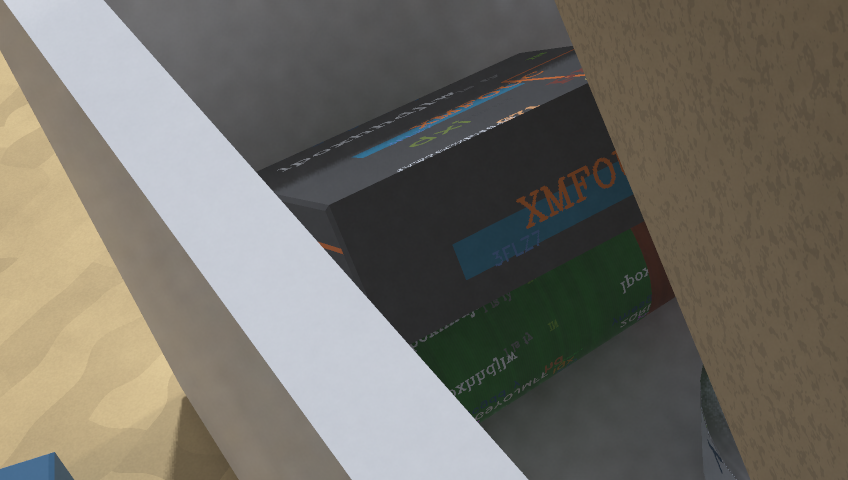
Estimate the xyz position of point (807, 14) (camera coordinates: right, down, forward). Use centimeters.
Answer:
(3.4, -2.0, 10.0)

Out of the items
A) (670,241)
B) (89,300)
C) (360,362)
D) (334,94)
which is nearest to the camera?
(360,362)

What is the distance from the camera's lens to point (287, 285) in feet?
0.369

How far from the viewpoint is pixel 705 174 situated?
13.5 cm

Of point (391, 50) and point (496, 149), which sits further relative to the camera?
point (391, 50)

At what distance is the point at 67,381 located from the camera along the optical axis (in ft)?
1.152

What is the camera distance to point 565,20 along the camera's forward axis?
17.5cm

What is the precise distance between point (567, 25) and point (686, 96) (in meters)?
0.044

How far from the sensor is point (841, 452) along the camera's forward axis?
0.118m

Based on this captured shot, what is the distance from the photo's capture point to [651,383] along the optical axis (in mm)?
302

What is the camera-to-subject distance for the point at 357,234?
0.196m

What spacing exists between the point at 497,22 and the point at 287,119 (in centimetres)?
6.5

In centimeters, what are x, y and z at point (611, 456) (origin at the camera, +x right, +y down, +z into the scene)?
(4.7, 5.5, 28.9)

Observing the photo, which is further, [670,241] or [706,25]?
[670,241]

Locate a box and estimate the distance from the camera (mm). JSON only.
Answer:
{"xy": [464, 190], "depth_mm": 202}

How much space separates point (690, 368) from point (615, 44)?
0.167 m

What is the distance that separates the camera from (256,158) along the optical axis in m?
0.294

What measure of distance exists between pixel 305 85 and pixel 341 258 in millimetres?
102
